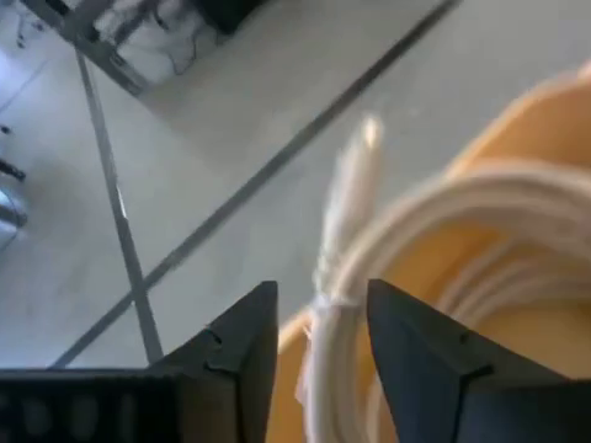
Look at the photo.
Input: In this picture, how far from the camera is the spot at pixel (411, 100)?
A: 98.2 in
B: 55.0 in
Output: B: 55.0 in
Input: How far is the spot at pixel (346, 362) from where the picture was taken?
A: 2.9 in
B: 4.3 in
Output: B: 4.3 in
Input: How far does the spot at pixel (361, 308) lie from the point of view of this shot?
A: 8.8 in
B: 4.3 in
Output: B: 4.3 in
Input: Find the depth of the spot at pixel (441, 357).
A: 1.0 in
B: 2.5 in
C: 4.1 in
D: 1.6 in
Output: B: 2.5 in
